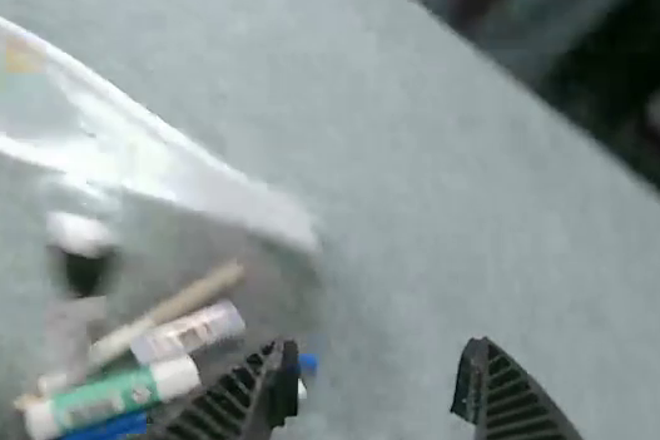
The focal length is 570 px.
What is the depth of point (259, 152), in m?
0.40
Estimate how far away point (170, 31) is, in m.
0.42
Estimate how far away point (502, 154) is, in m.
0.47
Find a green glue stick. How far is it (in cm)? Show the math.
Location: (134, 389)
Edge pixels: (105, 379), (117, 415)
Apparent size = sqrt((117 - 105)^2 + (415 - 379)^2) = 38 px
Actual size ≈ 2.0 cm
Distance = focal length * actual size / apparent size = 570 * 2.0 / 38 = 30.0 cm
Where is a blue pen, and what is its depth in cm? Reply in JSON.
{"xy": [92, 439], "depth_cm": 27.9}
